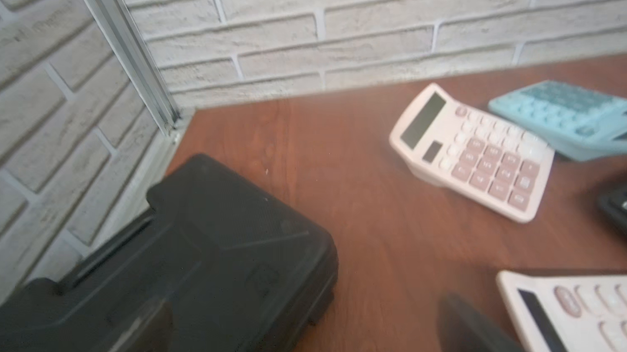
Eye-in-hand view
(1) Is the white-pink calculator located at (623, 324) within 40 centimetres of the gripper's fingertips in a straight line?
Solution: yes
(2) Looking at the picture, would you say the white-pink calculator located at (623, 324) is left or right of the flat black case located at (154, 277)?
Solution: right
(3) Looking at this image, if the gripper moves 4 centimetres forward, will the fingertips stop short of the flat black case located at (154, 277)?
Solution: yes
